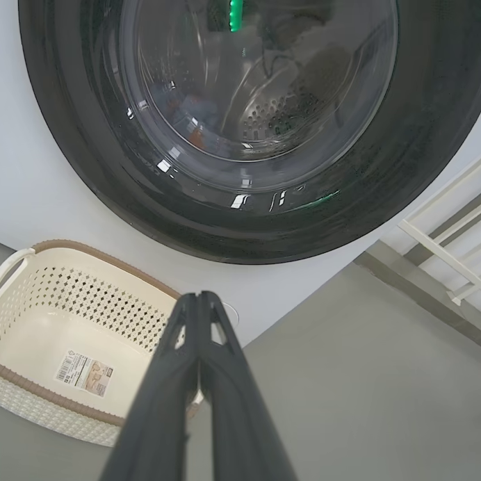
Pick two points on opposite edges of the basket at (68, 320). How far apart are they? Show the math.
True size: about 22.6 cm
Endpoints: (26, 418), (99, 251)
Size in pixels = sqrt((99 - 26)^2 + (418 - 251)^2) = 182 px
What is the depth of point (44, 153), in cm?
43.6
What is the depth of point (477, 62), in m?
0.294
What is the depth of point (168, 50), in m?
0.377
